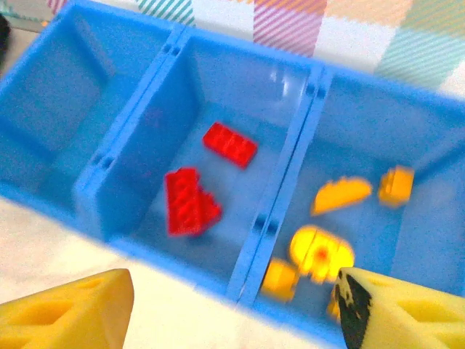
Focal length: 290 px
how far is the red lego at pixel (221, 139) away from the gripper tips
Give it in cm. Just the number.
Answer: 27.1
